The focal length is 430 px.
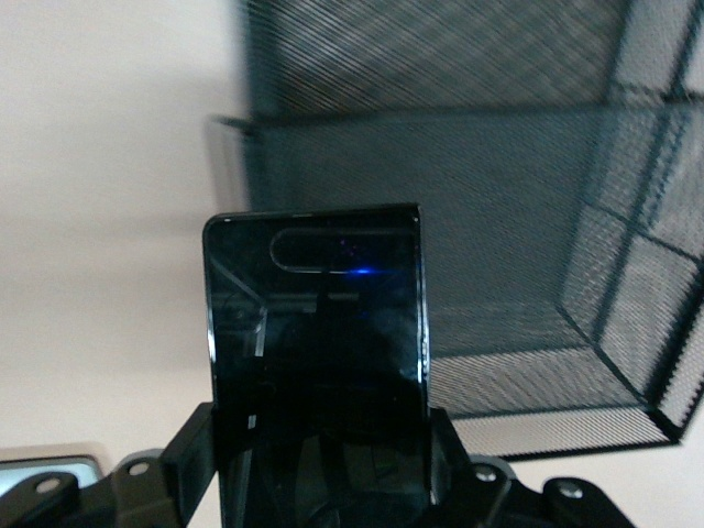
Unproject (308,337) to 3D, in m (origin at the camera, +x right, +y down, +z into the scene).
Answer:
(-0.015, 0.023, 0.135)

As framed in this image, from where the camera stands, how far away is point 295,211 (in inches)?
5.18

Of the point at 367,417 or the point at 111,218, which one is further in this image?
the point at 111,218

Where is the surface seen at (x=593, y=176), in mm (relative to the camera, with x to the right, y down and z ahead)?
(190, -71, 337)

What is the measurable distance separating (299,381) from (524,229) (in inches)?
11.02

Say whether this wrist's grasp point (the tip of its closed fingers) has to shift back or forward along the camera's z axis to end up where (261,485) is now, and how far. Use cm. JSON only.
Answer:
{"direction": "back", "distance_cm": 2.6}

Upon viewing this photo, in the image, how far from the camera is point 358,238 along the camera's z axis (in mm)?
130

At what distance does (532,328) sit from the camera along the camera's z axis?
0.38 meters

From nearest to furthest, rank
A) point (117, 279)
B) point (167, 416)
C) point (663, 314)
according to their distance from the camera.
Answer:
1. point (663, 314)
2. point (117, 279)
3. point (167, 416)

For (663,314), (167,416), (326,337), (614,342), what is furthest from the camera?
(167,416)

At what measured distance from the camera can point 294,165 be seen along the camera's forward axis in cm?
31.7

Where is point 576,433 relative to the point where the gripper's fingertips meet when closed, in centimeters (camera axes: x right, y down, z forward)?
(15.0, 4.6, 10.1)

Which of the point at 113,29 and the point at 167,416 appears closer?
the point at 113,29

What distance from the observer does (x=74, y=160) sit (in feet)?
0.99

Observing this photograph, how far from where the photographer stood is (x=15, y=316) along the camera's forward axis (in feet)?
1.16

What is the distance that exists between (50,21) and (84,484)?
0.43 m

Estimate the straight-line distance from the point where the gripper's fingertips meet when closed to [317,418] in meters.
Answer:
0.03

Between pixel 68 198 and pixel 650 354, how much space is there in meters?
0.42

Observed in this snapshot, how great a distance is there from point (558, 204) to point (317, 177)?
19.8 centimetres

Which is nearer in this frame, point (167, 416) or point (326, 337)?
point (326, 337)

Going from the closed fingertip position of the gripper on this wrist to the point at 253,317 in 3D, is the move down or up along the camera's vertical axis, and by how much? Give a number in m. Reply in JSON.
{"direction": "up", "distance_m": 0.043}

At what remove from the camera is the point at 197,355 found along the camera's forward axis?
387 mm

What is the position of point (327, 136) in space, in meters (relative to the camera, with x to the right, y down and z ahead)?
(-0.020, -0.094, 0.310)

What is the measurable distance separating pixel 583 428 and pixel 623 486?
0.38 metres

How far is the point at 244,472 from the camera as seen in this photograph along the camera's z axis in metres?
0.14

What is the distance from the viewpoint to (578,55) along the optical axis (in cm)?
29.8

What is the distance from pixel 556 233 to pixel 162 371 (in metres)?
0.37
